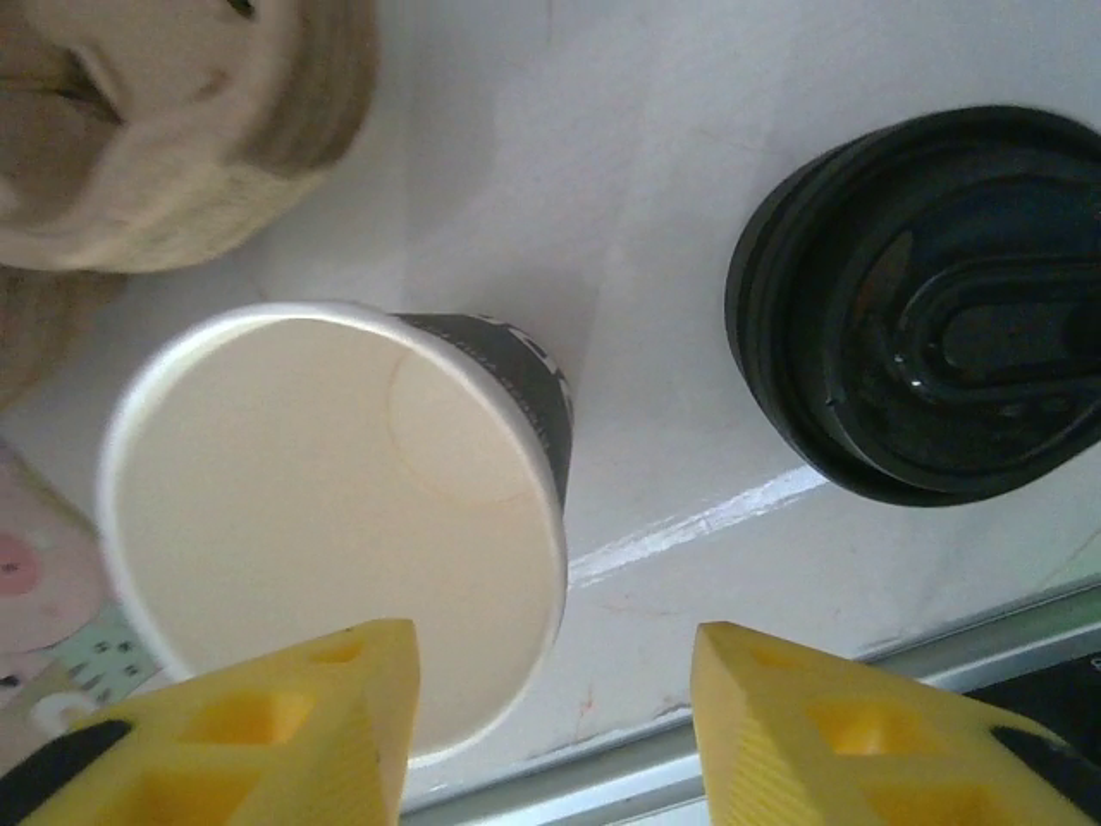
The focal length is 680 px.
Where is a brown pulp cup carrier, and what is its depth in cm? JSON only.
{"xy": [166, 124], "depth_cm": 13.7}
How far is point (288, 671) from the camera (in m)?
0.075
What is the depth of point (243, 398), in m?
0.145
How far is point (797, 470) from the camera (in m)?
0.212
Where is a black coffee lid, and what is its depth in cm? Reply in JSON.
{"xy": [916, 283], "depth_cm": 13.5}
